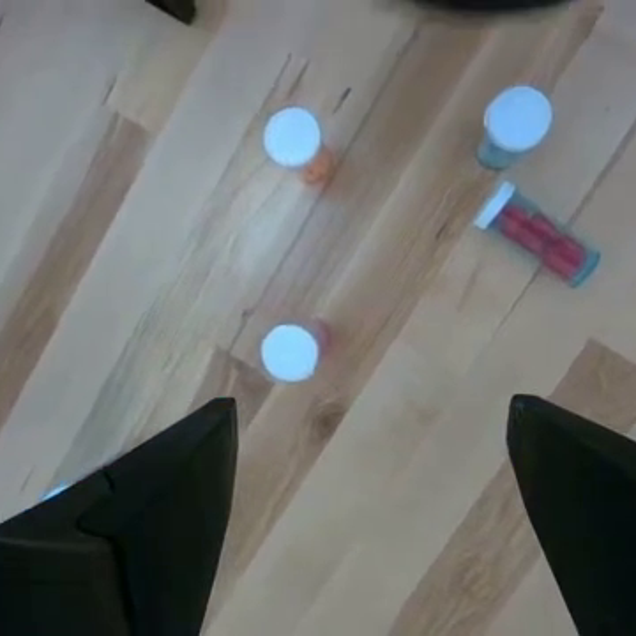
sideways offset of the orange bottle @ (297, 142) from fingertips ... Left 0.021 m
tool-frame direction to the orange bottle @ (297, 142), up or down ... Up
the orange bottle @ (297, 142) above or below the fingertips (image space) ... Above
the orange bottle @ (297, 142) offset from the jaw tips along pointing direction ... 0.171 m
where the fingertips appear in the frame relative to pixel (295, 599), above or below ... Above
